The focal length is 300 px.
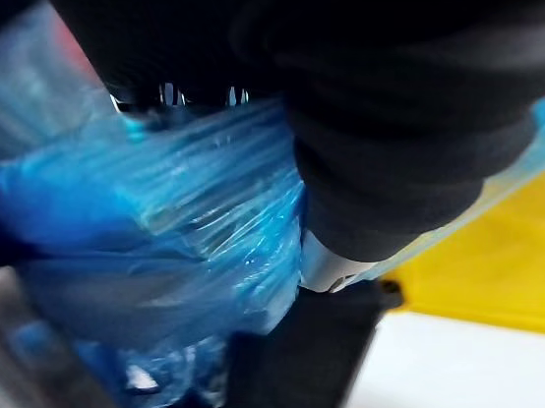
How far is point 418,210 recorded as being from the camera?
0.082 m

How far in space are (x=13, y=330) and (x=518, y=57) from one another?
0.117 m

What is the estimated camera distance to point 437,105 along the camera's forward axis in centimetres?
5.9

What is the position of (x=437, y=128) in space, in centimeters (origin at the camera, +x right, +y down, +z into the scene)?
(3.4, -1.5, 6.2)

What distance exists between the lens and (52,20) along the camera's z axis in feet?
0.353

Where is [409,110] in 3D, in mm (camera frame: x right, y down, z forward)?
(28, -19, 61)

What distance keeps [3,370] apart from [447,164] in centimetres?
11.0

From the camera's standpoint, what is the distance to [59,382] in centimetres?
7.3

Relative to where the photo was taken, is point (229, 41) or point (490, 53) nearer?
point (490, 53)

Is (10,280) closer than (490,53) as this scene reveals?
No

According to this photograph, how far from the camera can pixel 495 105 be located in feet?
0.187

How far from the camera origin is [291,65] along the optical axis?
0.223ft

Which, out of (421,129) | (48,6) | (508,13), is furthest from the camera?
(48,6)

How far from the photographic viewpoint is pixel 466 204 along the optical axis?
8.5 centimetres

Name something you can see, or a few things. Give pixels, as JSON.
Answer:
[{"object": "bag", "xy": [150, 215]}]

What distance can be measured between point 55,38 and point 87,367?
0.109m

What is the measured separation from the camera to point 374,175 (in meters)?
0.077
